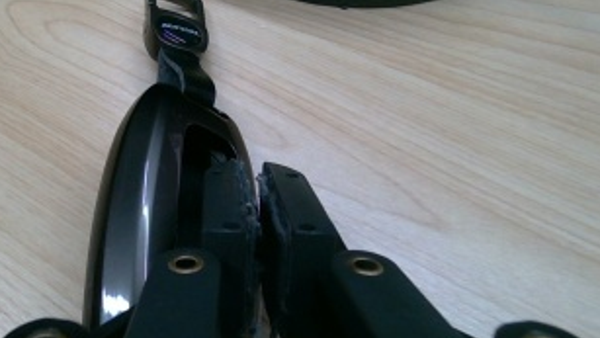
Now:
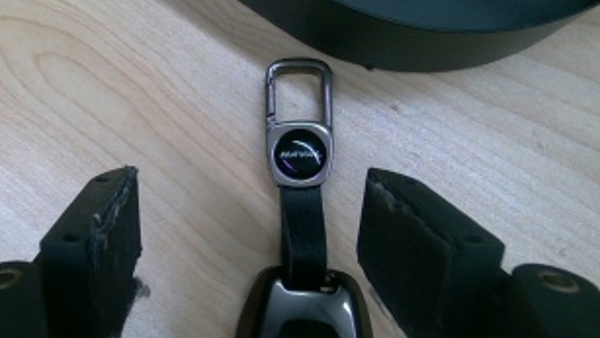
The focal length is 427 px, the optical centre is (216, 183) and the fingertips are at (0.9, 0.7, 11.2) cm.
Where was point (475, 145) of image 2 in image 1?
[455, 50]
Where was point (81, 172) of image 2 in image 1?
[84, 100]
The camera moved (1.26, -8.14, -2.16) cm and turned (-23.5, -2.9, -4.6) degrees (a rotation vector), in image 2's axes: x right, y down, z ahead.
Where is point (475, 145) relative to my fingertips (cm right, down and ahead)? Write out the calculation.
In image 1: (455, 50)
Lens distortion: small
Corrected for the turn = (455, 50) rotated by (23.5, 2.9, 4.6) degrees = (572, -166)
Disparity in y = -166 - 145 = -311 px
Pixels from centre = -166 - 183 = -349 px
Depth = (focal length · move down - pixels from centre · move ahead) / disparity = (427 · (-8.14) - (-349) · (-2.16)) / (-311) = (-3475.78 - 753.84) / (-311) = -4229.62 / (-311) = 13.6 cm
Right of the camera ≈ 8.4 cm
Down from the camera ≈ -1.2 cm
Offset = (right, down, depth) - fingertips = (8.4, -1.2, 13.6) - (0.9, 0.7, 11.2) = (7.5, -1.9, 2.4) cm
Between the fingers? no
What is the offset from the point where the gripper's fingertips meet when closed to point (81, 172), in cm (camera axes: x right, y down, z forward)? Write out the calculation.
In image 1: (84, 100)
Lens distortion: small
Corrected for the turn = (84, 100) rotated by (23.5, 2.9, 4.6) degrees = (101, -120)
Disparity in y = -120 - 172 = -292 px
Pixels from centre = -120 - 183 = -303 px
Depth = (focal length · move down - pixels from centre · move ahead) / disparity = (427 · (-8.14) - (-303) · (-2.16)) / (-292) = (-3475.78 - 654.48) / (-292) = -4130.26 / (-292) = 14.1 cm
Right of the camera = (x - centre x) · depth / focal length = (81 - 216) · 14.1 / 427 = -4.5 cm
Down from the camera = (y - centre y) · depth / focal length = (172 - 183) · 14.1 / 427 = -0.4 cm
Offset = (right, down, depth) - fingertips = (-4.5, -0.4, 14.1) - (0.9, 0.7, 11.2) = (-5.4, -1.1, 2.9) cm
Between the fingers? no
